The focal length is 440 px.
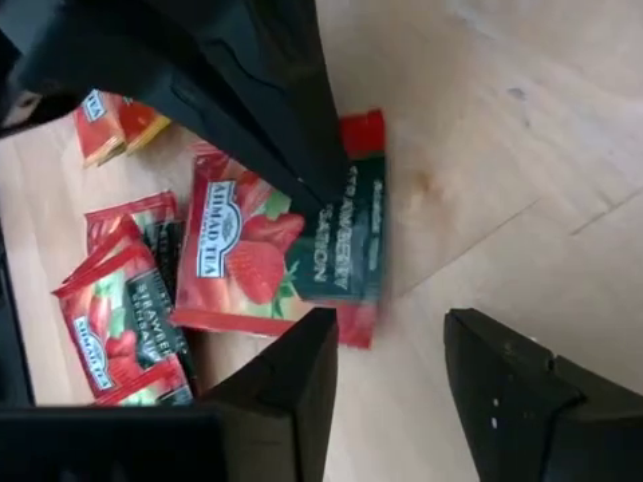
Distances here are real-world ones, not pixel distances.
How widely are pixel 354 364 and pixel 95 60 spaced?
100 mm

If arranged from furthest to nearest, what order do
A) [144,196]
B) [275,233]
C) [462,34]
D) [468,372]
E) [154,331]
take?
[144,196] → [154,331] → [275,233] → [462,34] → [468,372]

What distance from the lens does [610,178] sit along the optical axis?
0.087 meters

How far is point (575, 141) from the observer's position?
3.60 inches

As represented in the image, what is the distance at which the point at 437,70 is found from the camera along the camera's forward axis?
11.3 cm

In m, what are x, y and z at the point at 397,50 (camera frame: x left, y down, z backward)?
(-0.021, -0.053, -0.121)

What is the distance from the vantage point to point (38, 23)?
0.097 metres

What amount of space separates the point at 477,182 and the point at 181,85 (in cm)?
7.6

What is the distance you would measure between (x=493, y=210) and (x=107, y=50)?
0.096 m

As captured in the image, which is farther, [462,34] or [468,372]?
[462,34]

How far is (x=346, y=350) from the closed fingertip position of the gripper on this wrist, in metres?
0.025

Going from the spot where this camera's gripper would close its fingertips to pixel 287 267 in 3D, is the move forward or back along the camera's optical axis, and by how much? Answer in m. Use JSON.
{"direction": "forward", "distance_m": 0.022}

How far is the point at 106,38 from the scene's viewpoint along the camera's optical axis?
9.8 cm

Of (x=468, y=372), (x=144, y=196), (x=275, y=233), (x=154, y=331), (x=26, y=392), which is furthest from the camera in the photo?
(x=26, y=392)

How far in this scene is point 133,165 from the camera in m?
0.205

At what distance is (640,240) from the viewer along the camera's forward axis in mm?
83

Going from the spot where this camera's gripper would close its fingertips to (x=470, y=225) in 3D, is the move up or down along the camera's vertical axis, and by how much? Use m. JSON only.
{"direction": "up", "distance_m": 0.023}

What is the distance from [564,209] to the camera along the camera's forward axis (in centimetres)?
9.2

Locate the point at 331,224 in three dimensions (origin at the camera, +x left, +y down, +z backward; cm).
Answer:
(-0.3, -0.5, -12.4)

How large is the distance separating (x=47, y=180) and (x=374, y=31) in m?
0.223

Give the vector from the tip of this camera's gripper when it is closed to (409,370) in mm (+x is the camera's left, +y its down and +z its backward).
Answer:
(-6, 15, -6)

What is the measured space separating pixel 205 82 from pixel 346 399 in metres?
0.094

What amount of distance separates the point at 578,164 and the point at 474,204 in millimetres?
24

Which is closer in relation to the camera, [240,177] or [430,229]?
[430,229]

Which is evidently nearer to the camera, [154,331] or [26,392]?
[154,331]

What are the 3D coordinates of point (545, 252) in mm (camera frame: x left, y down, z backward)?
(-50, 3, -94)

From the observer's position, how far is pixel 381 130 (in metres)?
0.121
